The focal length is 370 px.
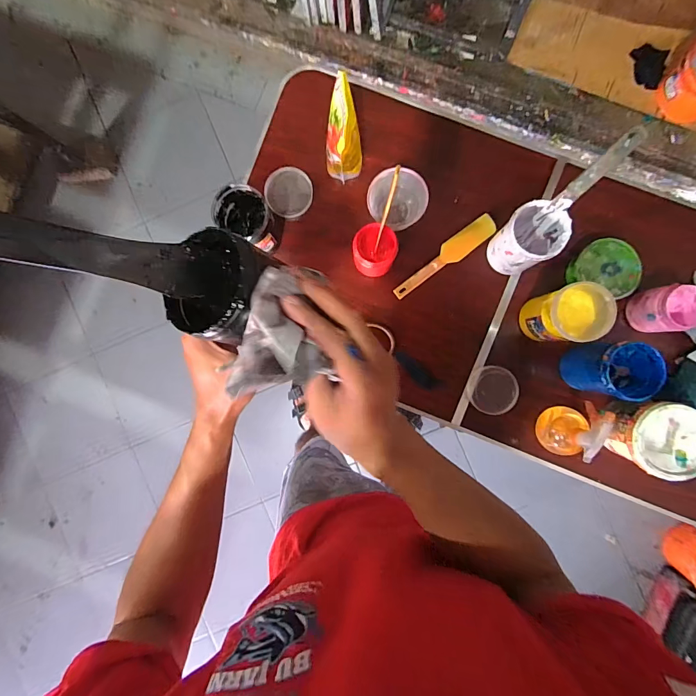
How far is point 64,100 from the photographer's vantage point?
153.2cm

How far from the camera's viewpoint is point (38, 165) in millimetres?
1356

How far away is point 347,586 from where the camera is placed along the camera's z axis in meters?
0.311

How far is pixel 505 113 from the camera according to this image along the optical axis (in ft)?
4.320

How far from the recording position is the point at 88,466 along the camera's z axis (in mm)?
1487

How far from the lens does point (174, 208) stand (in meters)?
1.567

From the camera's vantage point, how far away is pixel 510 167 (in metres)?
0.741

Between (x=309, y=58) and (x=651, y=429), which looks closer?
(x=651, y=429)

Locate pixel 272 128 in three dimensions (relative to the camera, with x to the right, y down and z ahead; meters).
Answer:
(-0.159, -0.461, 0.786)

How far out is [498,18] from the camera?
132.7cm

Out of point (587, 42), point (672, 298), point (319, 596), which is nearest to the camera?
point (319, 596)

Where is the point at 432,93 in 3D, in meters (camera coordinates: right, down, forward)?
(0.304, -0.917, 1.349)

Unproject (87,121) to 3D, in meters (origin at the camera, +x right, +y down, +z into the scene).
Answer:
(-1.064, -0.923, 1.526)

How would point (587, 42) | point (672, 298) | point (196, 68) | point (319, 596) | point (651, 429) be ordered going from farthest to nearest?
1. point (196, 68)
2. point (587, 42)
3. point (672, 298)
4. point (651, 429)
5. point (319, 596)

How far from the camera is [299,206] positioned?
0.782 metres

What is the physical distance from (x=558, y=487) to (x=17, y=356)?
220.4 centimetres

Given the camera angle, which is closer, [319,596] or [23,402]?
[319,596]

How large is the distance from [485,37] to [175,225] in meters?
1.376

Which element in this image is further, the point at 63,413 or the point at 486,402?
the point at 63,413

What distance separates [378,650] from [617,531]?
5.208ft

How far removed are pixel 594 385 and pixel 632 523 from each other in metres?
1.141

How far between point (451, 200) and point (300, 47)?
3.463ft

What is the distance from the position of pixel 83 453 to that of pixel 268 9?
1832 millimetres
